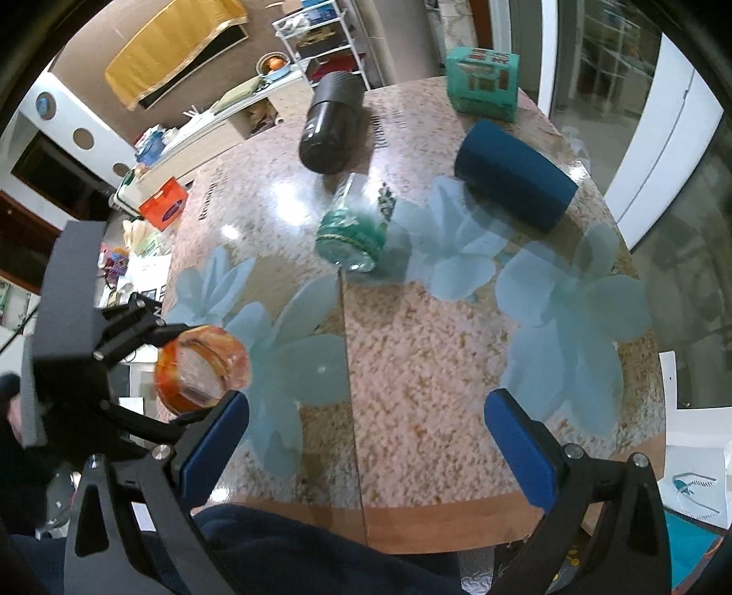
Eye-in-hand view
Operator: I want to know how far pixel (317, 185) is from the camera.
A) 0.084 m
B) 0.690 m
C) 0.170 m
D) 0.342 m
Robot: D
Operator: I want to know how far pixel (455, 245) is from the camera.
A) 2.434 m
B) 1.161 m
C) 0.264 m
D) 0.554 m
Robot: C
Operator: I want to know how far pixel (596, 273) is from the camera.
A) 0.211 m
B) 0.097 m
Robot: A
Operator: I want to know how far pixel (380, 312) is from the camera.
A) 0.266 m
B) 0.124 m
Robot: A
